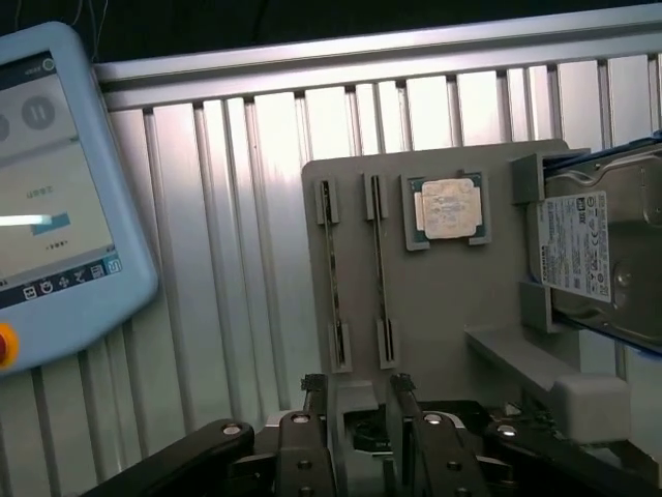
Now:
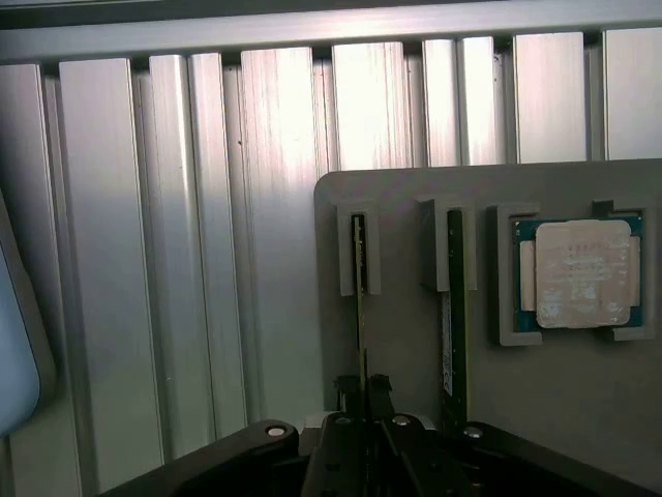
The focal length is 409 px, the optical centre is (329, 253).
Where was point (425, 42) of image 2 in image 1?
[357, 86]
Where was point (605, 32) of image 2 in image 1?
[458, 75]
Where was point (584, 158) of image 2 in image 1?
[451, 146]
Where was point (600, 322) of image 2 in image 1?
[460, 234]
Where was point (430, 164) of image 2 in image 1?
[364, 154]
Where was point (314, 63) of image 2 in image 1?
[296, 101]
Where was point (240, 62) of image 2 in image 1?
[254, 102]
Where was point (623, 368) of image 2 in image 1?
[481, 262]
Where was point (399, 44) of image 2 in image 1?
[342, 87]
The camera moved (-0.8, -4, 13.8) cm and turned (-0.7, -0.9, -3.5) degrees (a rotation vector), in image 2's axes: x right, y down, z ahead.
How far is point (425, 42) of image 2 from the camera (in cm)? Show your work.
Same point in image 1: (357, 86)
Lens distortion: small
Without the rotation = (357, 86) rotated by (0.7, 0.9, 3.5) degrees = (374, 82)
Parallax in x = 374 - 425 = -51 px
Pixels from centre = 374 - 329 = 45 px
Depth = (focal length × move right - pixels from centre × move ahead) / parallax = (409 × (-0.8) - 45 × 13.8) / (-51) = (-327.2 - 621) / (-51) = -948.2 / (-51) = 18.6 cm
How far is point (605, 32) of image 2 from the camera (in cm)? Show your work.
Same point in image 1: (458, 75)
Lens distortion: small
Without the rotation = (458, 75) rotated by (0.7, 0.9, 3.5) degrees = (477, 77)
Parallax in x = 477 - 605 = -128 px
Pixels from centre = 477 - 329 = 148 px
Depth = (focal length × move right - pixels from centre × move ahead) / parallax = (409 × (-0.8) - 148 × 13.8) / (-128) = (-327.2 - 2042.4) / (-128) = -2369.6 / (-128) = 18.5 cm
